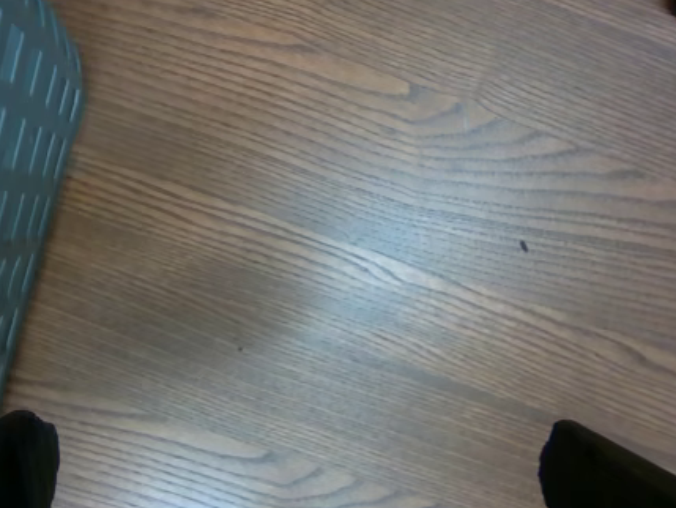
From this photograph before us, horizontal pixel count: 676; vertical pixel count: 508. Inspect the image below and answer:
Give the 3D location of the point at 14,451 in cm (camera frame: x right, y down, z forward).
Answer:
(-5.4, 3.3, 8.0)

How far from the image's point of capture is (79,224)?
0.350m

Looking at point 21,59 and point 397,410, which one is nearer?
point 21,59

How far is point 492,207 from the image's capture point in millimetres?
386

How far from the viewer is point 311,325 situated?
0.373 m

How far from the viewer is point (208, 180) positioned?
14.17 inches

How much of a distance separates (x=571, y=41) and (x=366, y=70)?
152mm

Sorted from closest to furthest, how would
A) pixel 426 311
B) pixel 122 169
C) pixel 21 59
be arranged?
pixel 21 59, pixel 122 169, pixel 426 311

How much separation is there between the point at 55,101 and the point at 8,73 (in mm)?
71

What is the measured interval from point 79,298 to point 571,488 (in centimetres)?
34.6

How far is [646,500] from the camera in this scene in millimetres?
73

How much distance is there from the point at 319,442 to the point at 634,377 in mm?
244

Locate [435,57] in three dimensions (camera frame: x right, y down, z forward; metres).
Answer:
(0.069, -0.141, 0.377)

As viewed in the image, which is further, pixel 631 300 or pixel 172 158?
pixel 631 300

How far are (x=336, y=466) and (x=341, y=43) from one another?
308 mm

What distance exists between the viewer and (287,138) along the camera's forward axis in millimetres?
366

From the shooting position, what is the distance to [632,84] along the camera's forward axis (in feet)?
1.296

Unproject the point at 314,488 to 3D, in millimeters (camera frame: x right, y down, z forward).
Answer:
(-18, 175, 378)

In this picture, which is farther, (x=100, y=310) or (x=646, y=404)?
(x=646, y=404)

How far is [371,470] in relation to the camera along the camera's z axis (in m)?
0.383

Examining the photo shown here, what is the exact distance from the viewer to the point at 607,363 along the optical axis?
0.401 metres

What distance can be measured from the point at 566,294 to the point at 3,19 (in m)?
0.386

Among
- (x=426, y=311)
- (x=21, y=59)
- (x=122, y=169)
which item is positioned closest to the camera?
(x=21, y=59)
